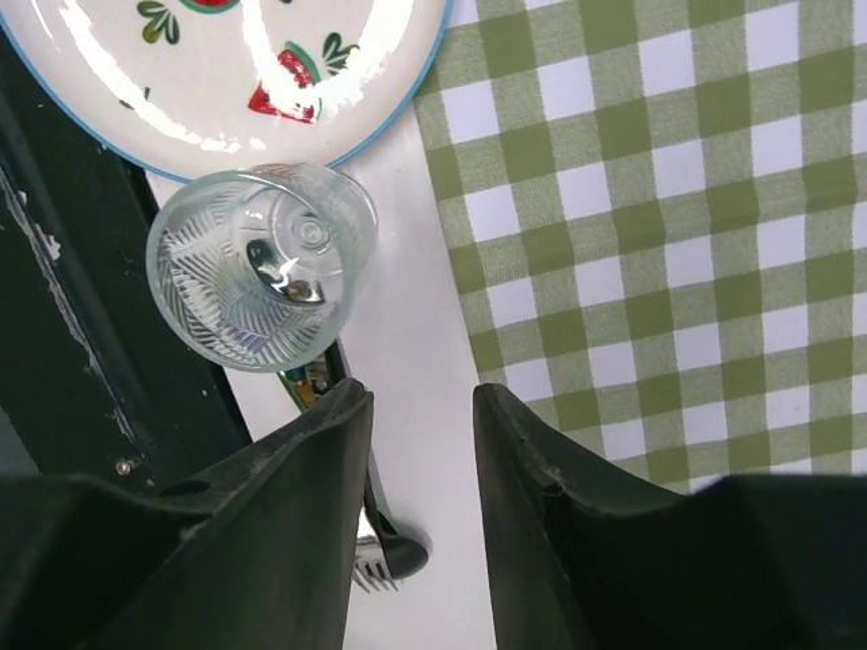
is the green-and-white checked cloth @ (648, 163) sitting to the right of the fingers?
yes
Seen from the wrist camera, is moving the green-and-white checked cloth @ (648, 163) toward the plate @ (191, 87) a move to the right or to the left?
left
